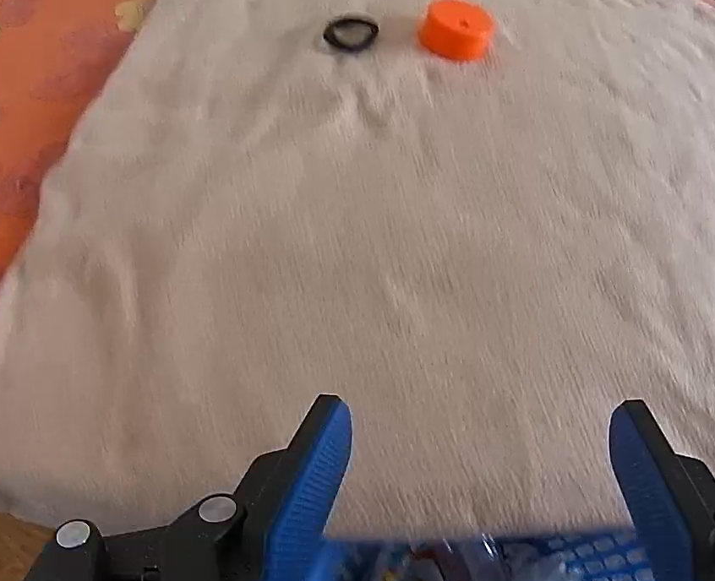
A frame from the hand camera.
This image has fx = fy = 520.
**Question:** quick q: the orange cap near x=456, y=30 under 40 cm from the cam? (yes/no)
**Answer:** yes

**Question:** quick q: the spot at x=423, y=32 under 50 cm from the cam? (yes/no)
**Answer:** yes

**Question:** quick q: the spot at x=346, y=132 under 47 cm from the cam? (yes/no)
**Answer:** yes

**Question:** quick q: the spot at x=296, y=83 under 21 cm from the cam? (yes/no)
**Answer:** no

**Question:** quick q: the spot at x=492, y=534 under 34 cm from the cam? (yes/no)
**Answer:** yes

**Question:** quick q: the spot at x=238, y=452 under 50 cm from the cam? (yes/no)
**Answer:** yes

